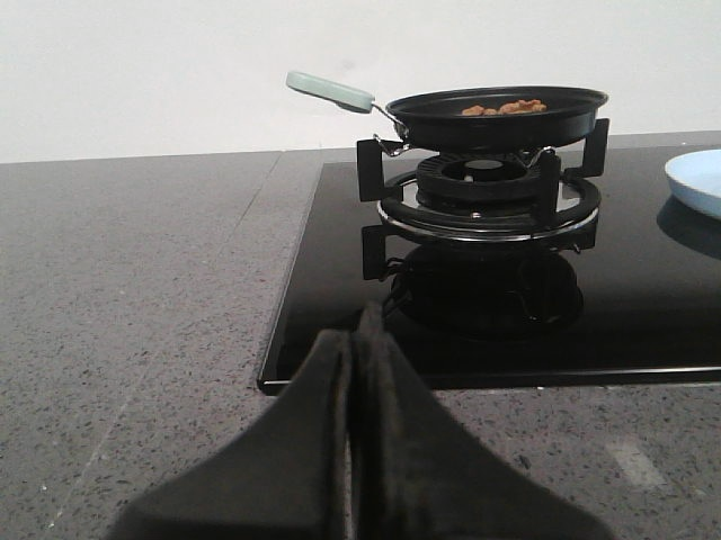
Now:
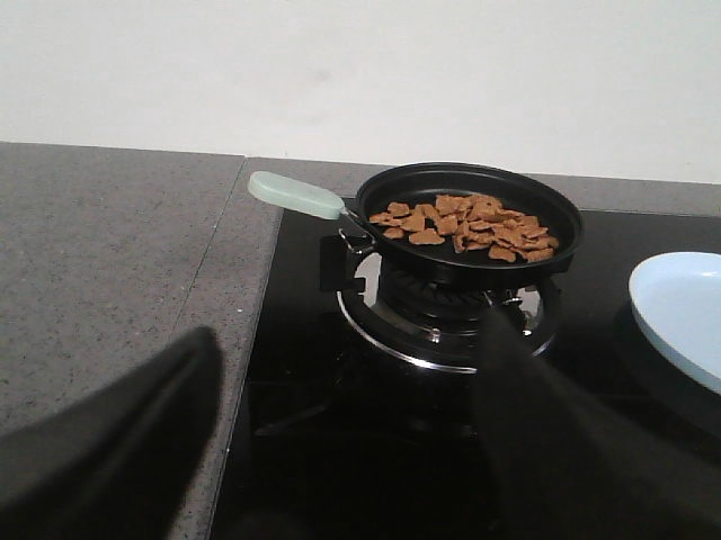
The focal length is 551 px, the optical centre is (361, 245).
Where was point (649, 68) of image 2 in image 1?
[653, 18]
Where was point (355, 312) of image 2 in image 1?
[396, 211]
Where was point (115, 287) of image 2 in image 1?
[171, 225]
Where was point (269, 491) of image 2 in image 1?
[329, 318]
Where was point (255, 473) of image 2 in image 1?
[313, 310]
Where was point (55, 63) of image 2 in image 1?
[110, 81]
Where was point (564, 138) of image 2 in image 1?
hidden
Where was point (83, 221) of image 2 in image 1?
[139, 194]
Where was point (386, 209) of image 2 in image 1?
hidden
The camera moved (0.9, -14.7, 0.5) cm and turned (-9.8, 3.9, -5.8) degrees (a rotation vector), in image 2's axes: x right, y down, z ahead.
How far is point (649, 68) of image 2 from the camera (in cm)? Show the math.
Match in image 1: (653, 18)
Lens distortion: small
With the camera's turn undone = (653, 18) rotated by (9.8, -3.9, 5.8) degrees = (656, -59)
Shift in y = -59 - 68 = -127 px
Pixels from centre = -59 - 245 = -304 px
Depth = (focal length * move down - pixels from centre * move ahead) / shift = (551 * (-14.7) - (-304) * 0.5) / (-127) = (-8099.7 - (-152)) / (-127) = -7947.7 / (-127) = 62.6 cm
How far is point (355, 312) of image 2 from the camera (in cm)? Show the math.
Match in image 1: (396, 211)
Lens distortion: small
With the camera's turn undone = (396, 211) rotated by (9.8, -3.9, 5.8) degrees = (367, 117)
Shift in y = 117 - 312 = -195 px
Pixels from centre = 117 - 245 = -128 px
Depth = (focal length * move down - pixels from centre * move ahead) / shift = (551 * (-14.7) - (-128) * 0.5) / (-195) = (-8099.7 - (-64)) / (-195) = -8035.7 / (-195) = 41.2 cm
